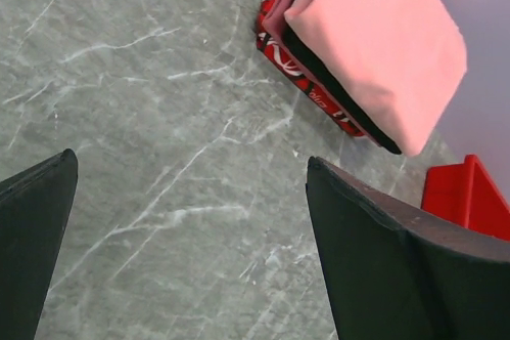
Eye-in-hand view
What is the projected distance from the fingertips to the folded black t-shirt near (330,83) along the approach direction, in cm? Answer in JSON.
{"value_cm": 24.4}
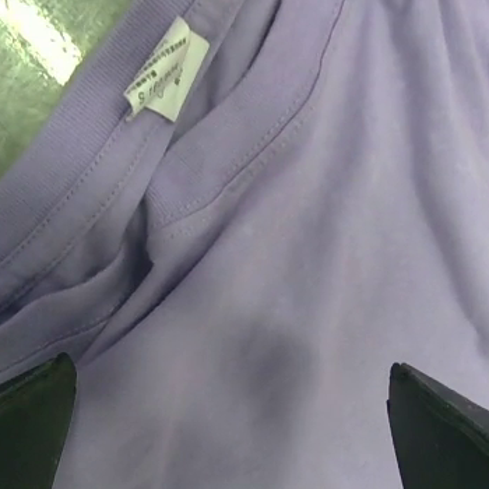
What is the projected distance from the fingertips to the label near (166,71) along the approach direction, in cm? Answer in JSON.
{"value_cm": 7.3}
